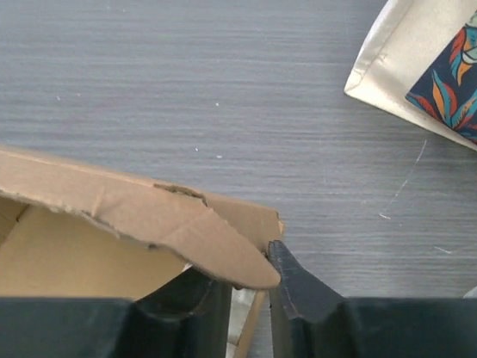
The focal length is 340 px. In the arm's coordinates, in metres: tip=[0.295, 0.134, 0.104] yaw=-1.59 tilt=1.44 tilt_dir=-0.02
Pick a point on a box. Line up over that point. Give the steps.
Box: pixel (71, 230)
Going straight down, the gripper lands at: (254, 302)
Gap right in the picture ≈ -0.137 m
Gap up in the picture ≈ 0.054 m
Picture right, in the arm's axes = (cos(yaw), sin(yaw)) = (cos(-1.59), sin(-1.59)) = (-0.019, -1.000)
Picture up, in the arm's axes = (-sin(yaw), cos(yaw)) = (1.000, -0.019)
Move = gap right * picture right + gap up * picture up = -0.137 * (-0.019, -1.000) + 0.054 * (1.000, -0.019) = (0.057, 0.136) m
Target = tip + move = (0.295, 0.134) + (0.057, 0.136) = (0.352, 0.270) m
Distance to move = sqrt(0.057^2 + 0.136^2) = 0.147 m
Lined up to begin with (within 0.02 m)? 0.147 >= 0.02, so no
